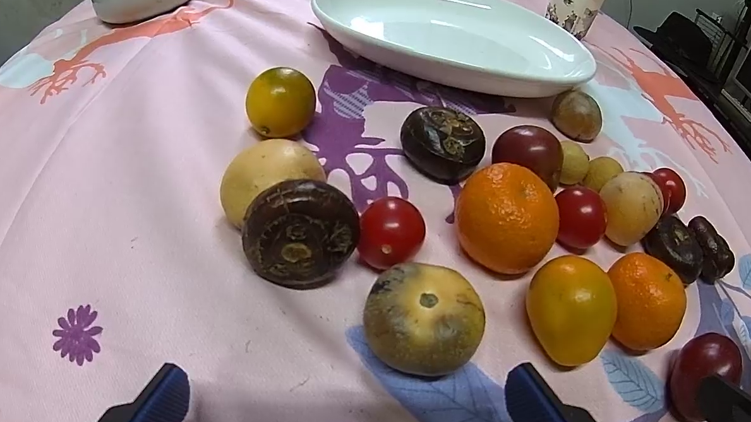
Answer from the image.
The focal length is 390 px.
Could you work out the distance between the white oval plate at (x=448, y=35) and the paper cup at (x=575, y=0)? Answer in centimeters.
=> 17.9 cm
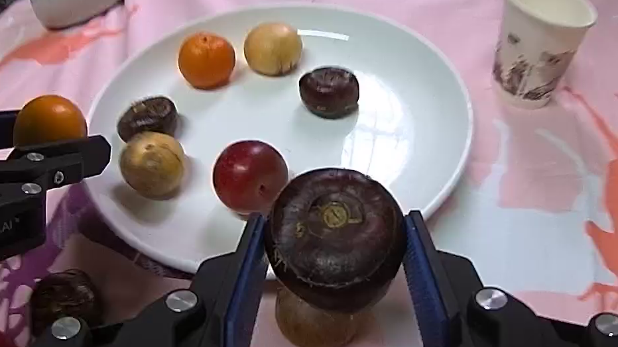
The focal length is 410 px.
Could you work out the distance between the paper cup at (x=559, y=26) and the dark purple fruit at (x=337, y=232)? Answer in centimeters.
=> 20.8 cm
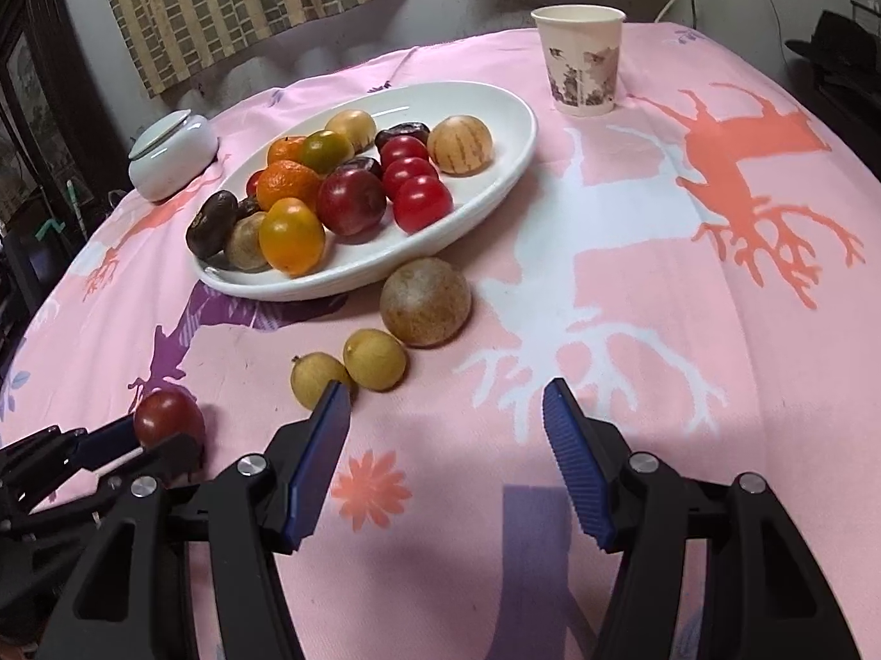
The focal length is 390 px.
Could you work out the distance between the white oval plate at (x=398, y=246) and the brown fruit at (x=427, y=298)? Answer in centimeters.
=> 2.6 cm
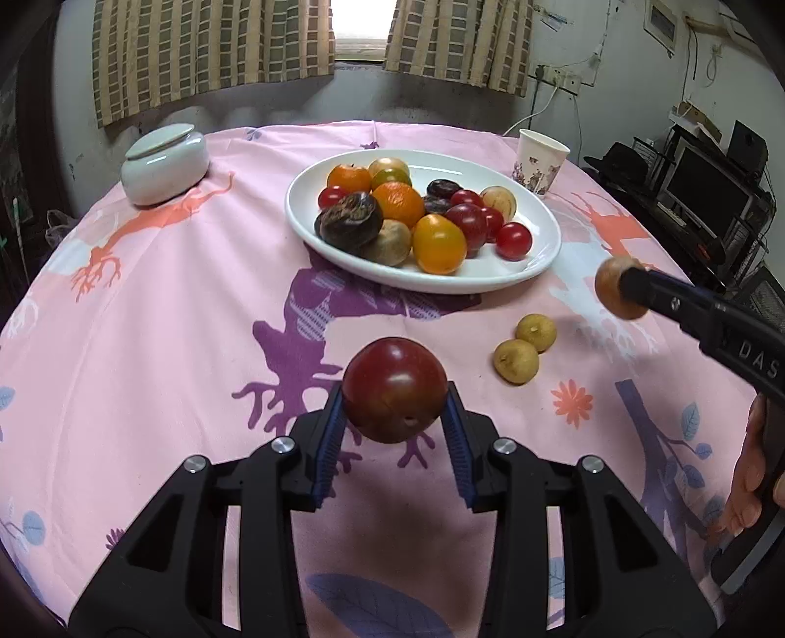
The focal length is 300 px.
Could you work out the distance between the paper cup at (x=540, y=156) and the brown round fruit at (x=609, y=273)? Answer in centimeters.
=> 24.7 cm
